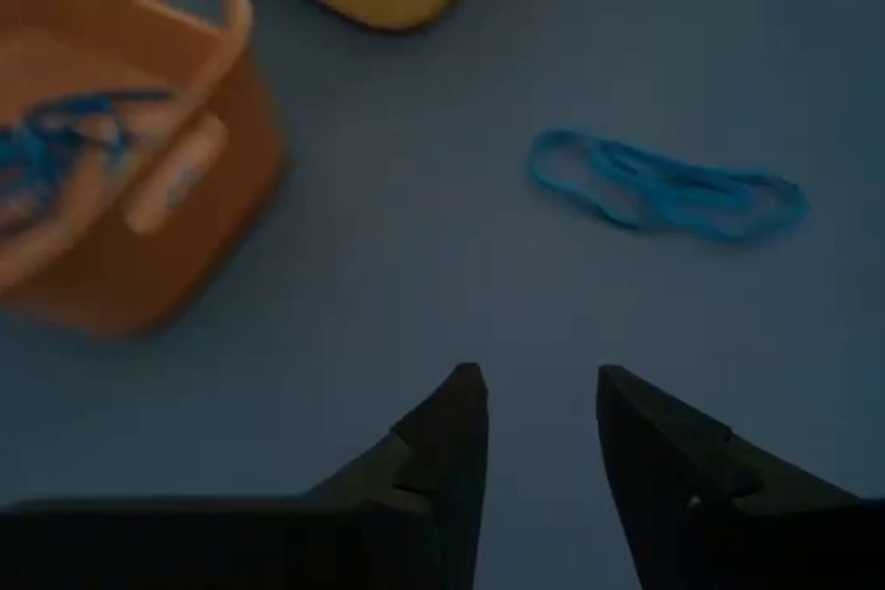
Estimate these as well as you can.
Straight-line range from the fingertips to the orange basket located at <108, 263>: 6.1 in.
